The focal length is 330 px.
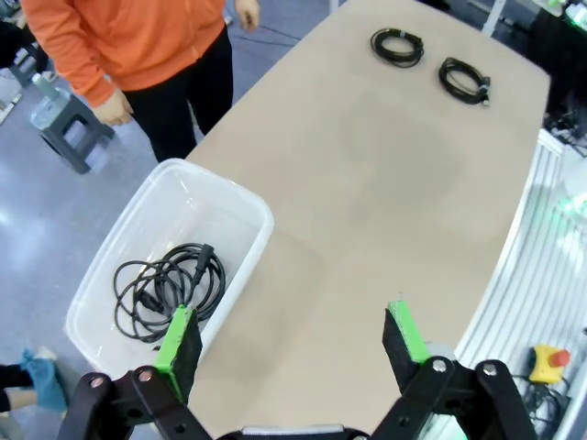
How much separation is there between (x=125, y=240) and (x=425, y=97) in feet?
2.122

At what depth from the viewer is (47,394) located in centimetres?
116.4

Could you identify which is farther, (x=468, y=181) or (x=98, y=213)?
(x=98, y=213)

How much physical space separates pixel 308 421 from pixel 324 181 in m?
0.407

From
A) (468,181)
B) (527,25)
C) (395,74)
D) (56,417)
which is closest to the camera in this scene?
(468,181)

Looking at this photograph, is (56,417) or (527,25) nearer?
(56,417)

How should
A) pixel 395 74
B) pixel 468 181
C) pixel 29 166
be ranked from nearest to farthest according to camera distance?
pixel 468 181 < pixel 395 74 < pixel 29 166

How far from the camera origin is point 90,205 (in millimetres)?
1639

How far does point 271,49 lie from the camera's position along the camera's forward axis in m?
1.905

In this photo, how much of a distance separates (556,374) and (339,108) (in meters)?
0.742

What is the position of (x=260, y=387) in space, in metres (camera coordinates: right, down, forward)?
(-0.050, 0.253, 0.478)

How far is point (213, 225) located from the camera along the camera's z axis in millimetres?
566

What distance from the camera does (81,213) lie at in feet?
5.341

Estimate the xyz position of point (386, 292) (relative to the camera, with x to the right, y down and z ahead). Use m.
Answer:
(0.151, 0.108, 0.517)

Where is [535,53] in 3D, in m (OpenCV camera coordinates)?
(1.449, -1.032, 1.412)

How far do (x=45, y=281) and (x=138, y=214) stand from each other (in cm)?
159.3

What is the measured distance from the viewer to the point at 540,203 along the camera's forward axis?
70.0 centimetres

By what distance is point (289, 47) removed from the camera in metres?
1.901

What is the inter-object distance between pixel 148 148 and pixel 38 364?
133.4cm

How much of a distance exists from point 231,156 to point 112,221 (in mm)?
1294

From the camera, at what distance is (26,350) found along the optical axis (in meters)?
1.244

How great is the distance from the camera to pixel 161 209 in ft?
1.728

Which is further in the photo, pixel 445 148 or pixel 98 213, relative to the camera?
pixel 98 213
